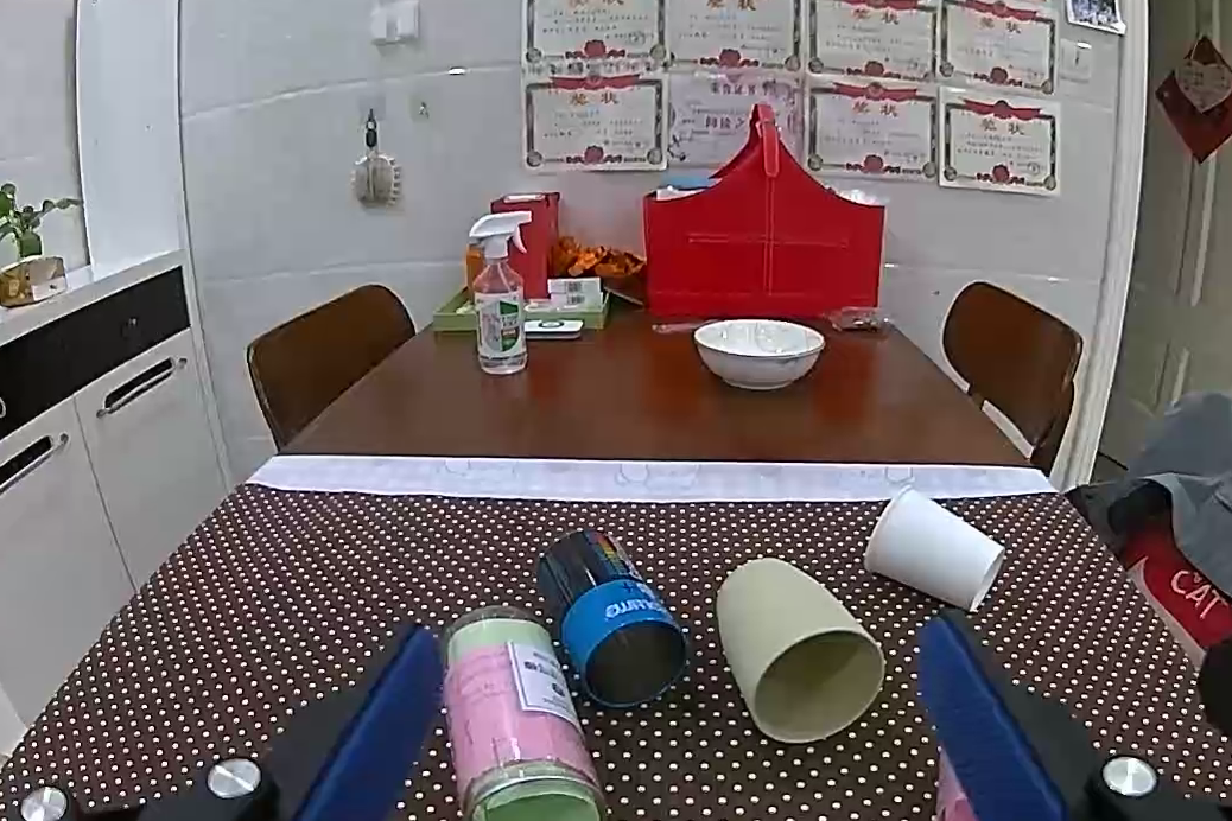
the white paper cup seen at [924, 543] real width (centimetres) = 5.9
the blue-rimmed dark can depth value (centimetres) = 41.0
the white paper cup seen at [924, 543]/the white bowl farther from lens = white bowl
